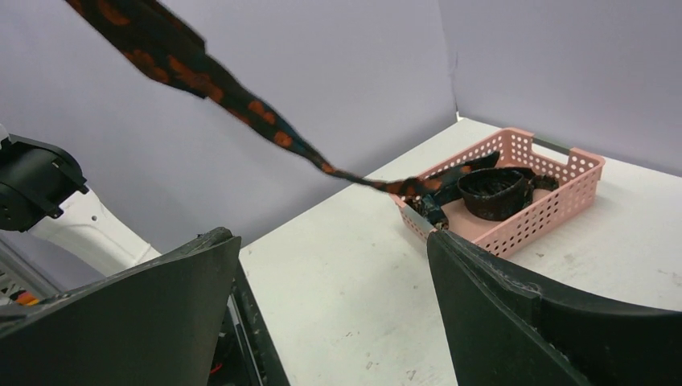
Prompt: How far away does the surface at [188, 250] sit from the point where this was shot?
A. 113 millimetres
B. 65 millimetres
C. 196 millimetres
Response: A

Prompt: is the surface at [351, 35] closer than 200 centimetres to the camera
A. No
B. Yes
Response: B

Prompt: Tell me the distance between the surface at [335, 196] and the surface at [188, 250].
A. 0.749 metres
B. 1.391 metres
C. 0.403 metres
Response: A

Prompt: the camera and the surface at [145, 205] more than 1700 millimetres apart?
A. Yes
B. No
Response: B

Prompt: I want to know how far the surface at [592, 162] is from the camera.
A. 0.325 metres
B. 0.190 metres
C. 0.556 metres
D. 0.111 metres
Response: C

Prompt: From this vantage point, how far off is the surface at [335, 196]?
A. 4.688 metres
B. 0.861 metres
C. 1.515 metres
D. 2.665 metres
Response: B

